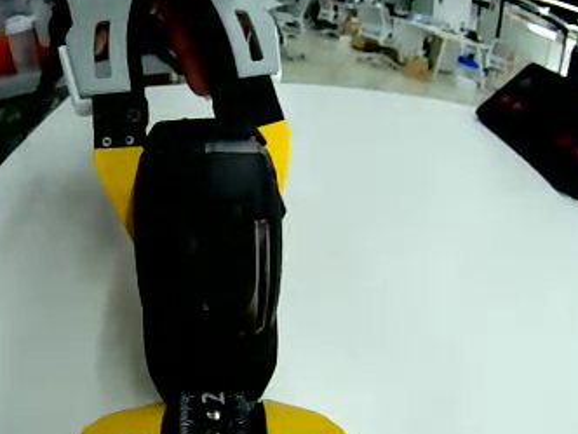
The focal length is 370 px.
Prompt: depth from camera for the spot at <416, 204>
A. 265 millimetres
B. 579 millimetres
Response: A.

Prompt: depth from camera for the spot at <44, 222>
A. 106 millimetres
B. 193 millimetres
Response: B.

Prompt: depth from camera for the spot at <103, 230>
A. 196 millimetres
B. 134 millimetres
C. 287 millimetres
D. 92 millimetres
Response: A.

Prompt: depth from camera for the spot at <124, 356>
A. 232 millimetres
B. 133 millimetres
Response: B.

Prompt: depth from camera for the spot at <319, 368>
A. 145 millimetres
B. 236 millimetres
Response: A.

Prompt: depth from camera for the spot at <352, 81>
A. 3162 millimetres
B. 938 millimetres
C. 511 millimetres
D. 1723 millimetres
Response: A.

